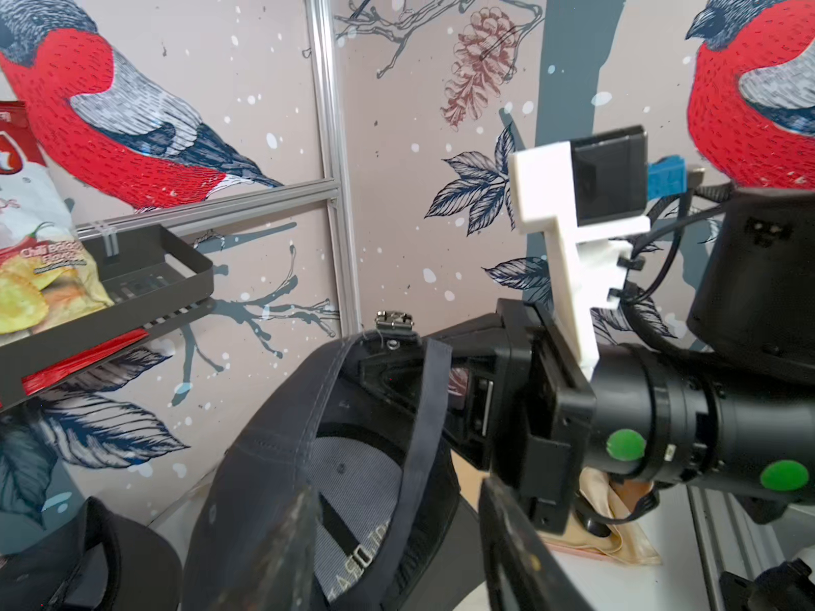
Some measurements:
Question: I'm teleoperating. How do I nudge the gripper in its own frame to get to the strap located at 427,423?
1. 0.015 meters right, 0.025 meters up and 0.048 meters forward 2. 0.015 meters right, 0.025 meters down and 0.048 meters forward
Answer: 2. 0.015 meters right, 0.025 meters down and 0.048 meters forward

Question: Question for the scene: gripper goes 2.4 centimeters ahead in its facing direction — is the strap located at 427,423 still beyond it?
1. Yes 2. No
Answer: 1. Yes

